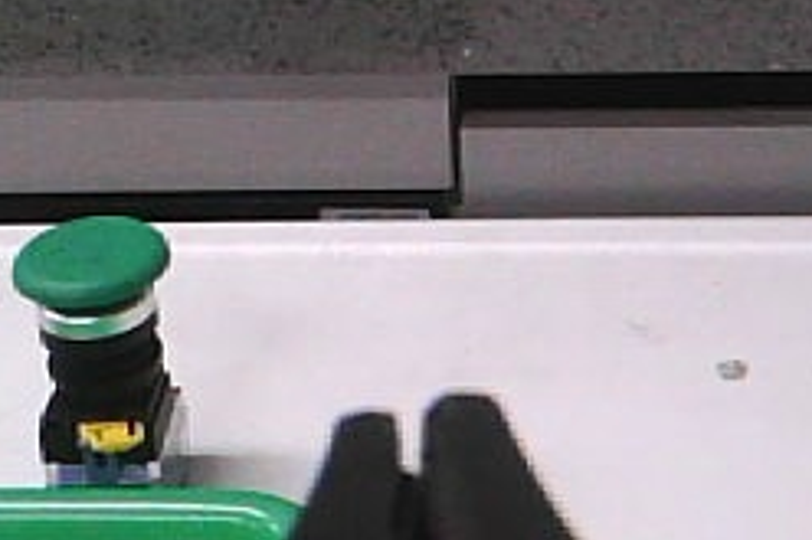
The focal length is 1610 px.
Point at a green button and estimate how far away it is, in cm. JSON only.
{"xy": [96, 263], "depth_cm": 39.2}
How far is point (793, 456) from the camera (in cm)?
43.5
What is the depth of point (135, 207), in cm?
58.4
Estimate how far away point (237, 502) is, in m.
0.385
